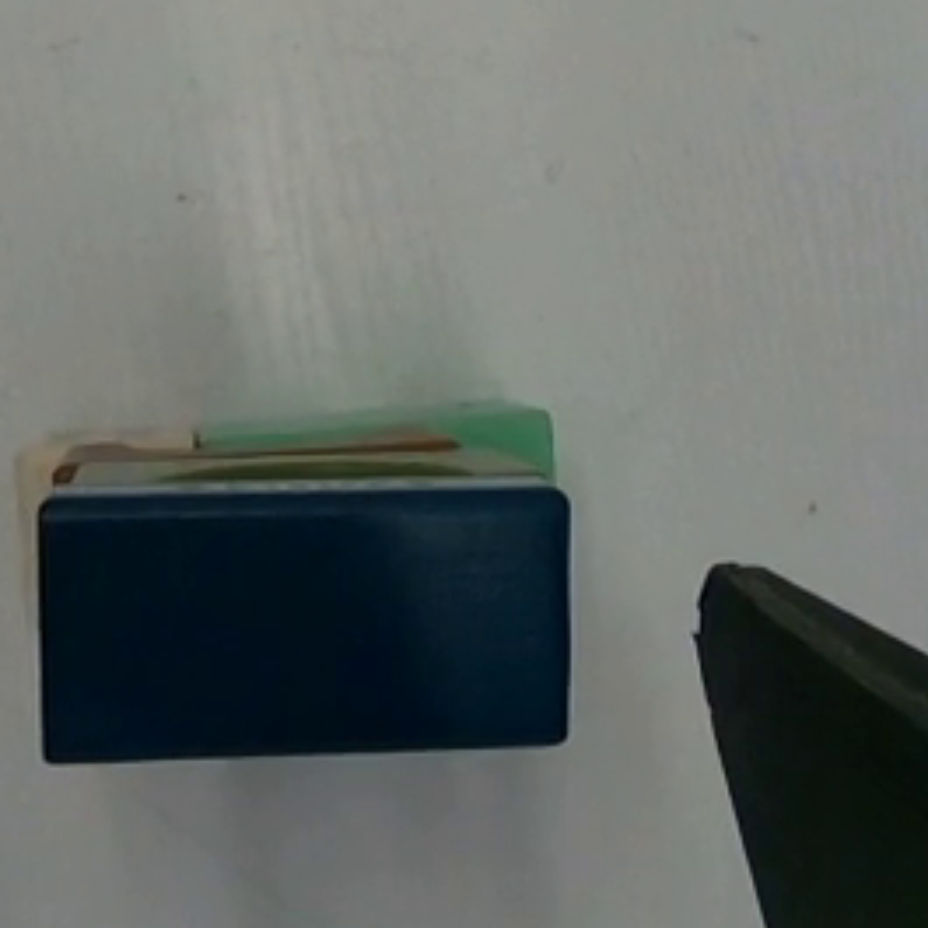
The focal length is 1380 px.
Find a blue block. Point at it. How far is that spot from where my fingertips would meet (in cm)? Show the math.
Where the fingertips would meet: at (295, 566), depth: about 14.9 cm
Blue block: at (285, 621), depth: about 15.2 cm
Ahead = object depth - fingertip depth = 15.2 - 14.9 = 0.3 cm
Right of the fingertips: about -0.1 cm
Down from the fingertips: about 0.6 cm
Distance = sqrt(ahead^2 + right^2 + down^2) = sqrt(0.3^2 + (-0.1)^2 + 0.6^2) = 0.7 cm
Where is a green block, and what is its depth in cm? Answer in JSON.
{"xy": [485, 414], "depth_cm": 24.8}
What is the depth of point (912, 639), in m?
0.267
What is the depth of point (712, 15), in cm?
25.5
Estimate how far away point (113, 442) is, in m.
0.249
